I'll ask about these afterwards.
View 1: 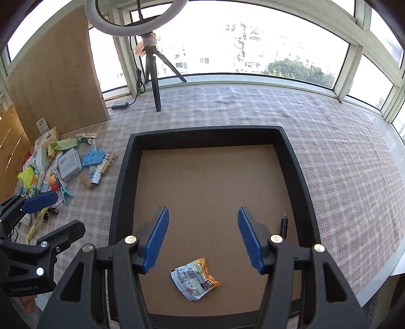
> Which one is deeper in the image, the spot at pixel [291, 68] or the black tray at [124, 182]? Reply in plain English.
Of the two, the black tray at [124, 182] and the spot at pixel [291, 68], the farther is the spot at pixel [291, 68].
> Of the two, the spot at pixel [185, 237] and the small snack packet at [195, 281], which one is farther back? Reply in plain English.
Comparing the small snack packet at [195, 281] and the spot at pixel [185, 237], the more distant object is the spot at pixel [185, 237].
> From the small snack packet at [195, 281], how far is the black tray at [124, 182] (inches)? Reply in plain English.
The estimated distance from the black tray at [124, 182] to the small snack packet at [195, 281] is 7.5 inches.
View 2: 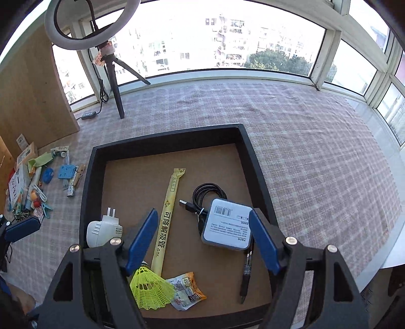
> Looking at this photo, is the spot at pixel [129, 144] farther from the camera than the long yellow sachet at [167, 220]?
Yes
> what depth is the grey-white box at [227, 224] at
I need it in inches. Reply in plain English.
The range from the camera to the grey-white box at [227, 224] is 7.8 inches.
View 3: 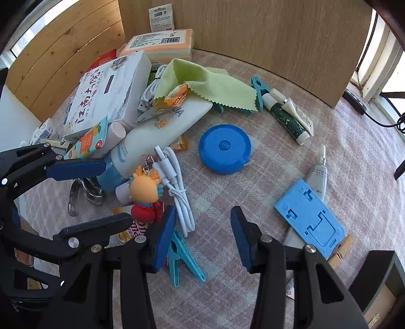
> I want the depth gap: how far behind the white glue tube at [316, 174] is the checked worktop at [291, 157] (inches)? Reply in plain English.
The difference in camera distance, the checked worktop at [291, 157] minus the white glue tube at [316, 174], is 0.8 inches.
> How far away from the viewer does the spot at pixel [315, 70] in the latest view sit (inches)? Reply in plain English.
The camera is separated from the spot at pixel [315, 70] in the latest view by 5.1 inches.
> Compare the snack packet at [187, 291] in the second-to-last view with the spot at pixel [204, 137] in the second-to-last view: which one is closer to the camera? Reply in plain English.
Out of the snack packet at [187, 291] in the second-to-last view and the spot at pixel [204, 137] in the second-to-last view, closest to the camera is the snack packet at [187, 291] in the second-to-last view.
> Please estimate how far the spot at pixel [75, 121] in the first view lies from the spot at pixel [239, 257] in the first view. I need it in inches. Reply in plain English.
Measured in 3D, the distance from the spot at pixel [75, 121] in the first view to the spot at pixel [239, 257] in the first view is 23.4 inches.
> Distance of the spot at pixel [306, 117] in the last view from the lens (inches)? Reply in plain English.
The z-distance from the camera to the spot at pixel [306, 117] in the last view is 5.5 inches.
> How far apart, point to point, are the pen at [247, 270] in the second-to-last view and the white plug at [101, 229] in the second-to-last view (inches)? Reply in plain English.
The segment joining the pen at [247, 270] in the second-to-last view and the white plug at [101, 229] in the second-to-last view has a length of 9.0 inches.
